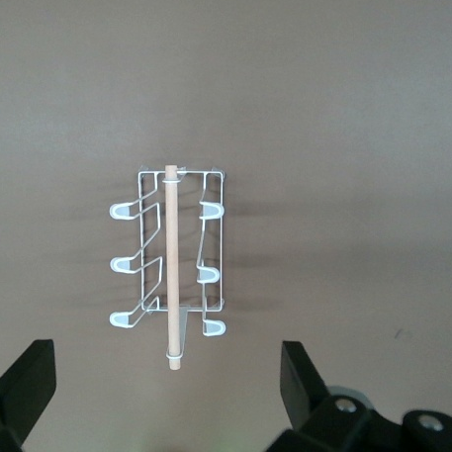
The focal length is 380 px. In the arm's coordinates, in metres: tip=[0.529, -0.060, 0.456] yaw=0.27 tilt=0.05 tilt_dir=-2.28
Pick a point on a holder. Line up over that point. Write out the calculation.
Holder: at (209, 274)
Going straight down, the gripper lands at: (198, 223)
Offset right in the image ≈ 0.016 m
Offset up in the image ≈ -0.042 m
Image right, in the arm's axes = (cos(yaw), sin(yaw)) = (cos(0.27), sin(0.27)) = (0.964, 0.267)
Image up, in the arm's axes = (-sin(yaw), cos(yaw)) = (-0.267, 0.964)
Move = offset right * image right + offset up * image up = 0.016 * (0.964, 0.267) + (-0.042) * (-0.267, 0.964) = (0.027, -0.036) m
New position = tip + move = (0.529, -0.060) + (0.027, -0.036) = (0.556, -0.096) m
Length of the move = sqrt(0.027^2 + (-0.036)^2) = 0.045 m
Lined up before the move (within 0.02 m)? 0.045 >= 0.02, so no
